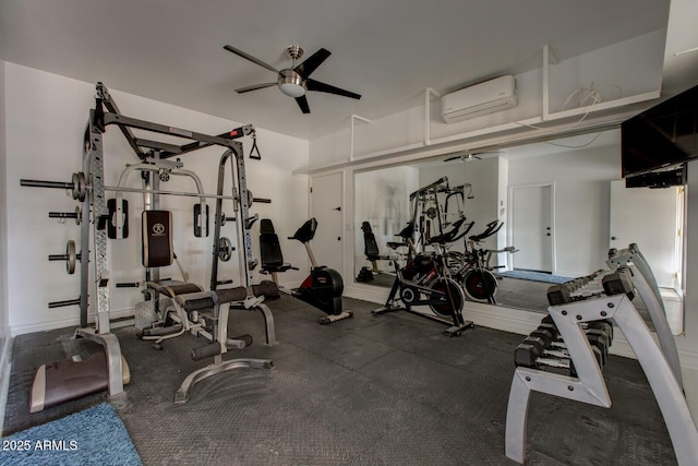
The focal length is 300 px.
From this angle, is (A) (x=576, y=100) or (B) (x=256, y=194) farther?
(B) (x=256, y=194)

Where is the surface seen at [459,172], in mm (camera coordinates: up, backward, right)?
(854, -4250, 1576)

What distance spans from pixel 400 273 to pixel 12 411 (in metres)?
3.55

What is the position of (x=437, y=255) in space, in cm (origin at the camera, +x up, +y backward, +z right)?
(-28, -364, 108)

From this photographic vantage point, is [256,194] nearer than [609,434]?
No

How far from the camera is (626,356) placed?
2.74 m

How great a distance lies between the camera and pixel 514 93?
3.21 meters

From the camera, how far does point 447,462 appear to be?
4.93ft

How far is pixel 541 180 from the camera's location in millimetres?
4055

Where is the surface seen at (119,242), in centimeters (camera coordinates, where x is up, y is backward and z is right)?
(-12, -379, -291)

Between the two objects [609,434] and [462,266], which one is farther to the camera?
[462,266]

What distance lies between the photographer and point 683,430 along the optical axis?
1.20 m

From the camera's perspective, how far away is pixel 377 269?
509cm

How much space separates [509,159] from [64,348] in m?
5.46

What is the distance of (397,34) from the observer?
2.66 metres

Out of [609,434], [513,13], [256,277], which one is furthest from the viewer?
[256,277]

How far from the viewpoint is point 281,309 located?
172 inches

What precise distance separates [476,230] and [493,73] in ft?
6.54

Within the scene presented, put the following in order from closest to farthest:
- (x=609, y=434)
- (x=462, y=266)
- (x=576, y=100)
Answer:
(x=609, y=434), (x=576, y=100), (x=462, y=266)

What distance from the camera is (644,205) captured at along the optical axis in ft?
10.1

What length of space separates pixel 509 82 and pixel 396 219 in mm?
2640

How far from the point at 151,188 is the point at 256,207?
6.24ft

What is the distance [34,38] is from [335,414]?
4128 millimetres
